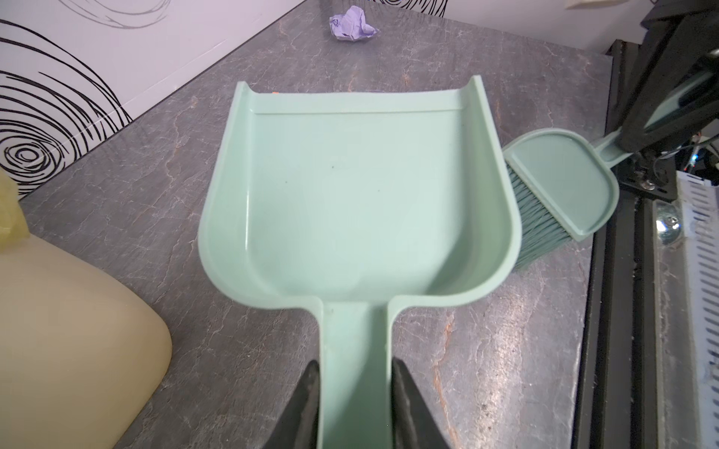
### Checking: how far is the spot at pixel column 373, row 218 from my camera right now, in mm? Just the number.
136

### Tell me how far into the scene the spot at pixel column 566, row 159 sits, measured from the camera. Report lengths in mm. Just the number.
221

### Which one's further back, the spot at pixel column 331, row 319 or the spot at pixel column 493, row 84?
spot at pixel column 493, row 84

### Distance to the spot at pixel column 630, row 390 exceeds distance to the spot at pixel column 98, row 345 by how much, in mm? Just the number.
56

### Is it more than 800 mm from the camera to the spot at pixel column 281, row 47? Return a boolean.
False

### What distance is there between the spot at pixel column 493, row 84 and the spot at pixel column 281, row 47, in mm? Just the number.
441

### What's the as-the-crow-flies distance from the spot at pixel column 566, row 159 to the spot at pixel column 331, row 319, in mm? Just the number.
250

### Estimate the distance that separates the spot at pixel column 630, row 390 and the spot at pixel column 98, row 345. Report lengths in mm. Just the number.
447

